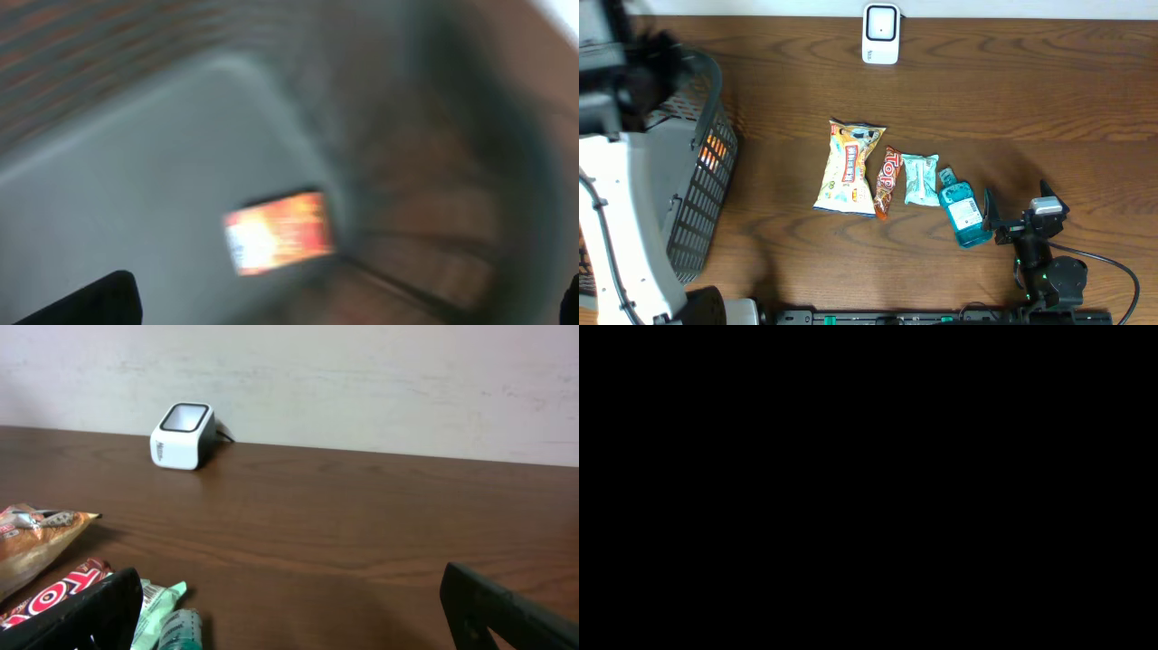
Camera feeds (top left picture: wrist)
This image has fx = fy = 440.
To line the gripper up with the small orange packet located at [277, 234], it needs to move 61 mm to the left.
In the pointing direction, the distance still to close between the jaws and the small orange packet located at [277, 234] is 239 mm.
